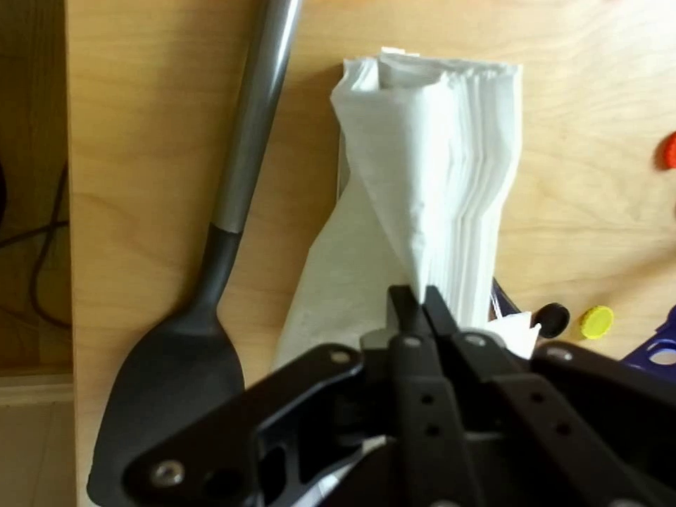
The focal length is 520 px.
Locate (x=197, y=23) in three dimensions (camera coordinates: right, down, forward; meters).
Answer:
(-0.074, -0.121, 0.270)

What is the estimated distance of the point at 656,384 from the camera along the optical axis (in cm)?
11.0

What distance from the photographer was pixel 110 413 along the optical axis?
0.318m

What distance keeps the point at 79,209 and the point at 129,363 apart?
10.2cm

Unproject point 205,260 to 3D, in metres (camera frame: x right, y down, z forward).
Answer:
(-0.078, 0.004, 0.301)

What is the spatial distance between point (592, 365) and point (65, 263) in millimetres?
1070

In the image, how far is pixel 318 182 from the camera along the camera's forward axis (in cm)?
33.0

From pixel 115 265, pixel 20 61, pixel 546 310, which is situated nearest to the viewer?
pixel 115 265

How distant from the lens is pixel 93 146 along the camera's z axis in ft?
0.900

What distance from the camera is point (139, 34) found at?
26.3 centimetres

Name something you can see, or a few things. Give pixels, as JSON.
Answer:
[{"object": "white tissue", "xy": [393, 141]}]

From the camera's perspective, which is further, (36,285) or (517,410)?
(36,285)

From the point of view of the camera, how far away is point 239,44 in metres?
0.281

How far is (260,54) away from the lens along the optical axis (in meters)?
0.267

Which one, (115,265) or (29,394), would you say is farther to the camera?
(29,394)

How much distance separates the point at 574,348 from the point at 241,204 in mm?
205

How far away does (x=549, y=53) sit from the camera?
35.4cm

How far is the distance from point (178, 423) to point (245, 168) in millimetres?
168
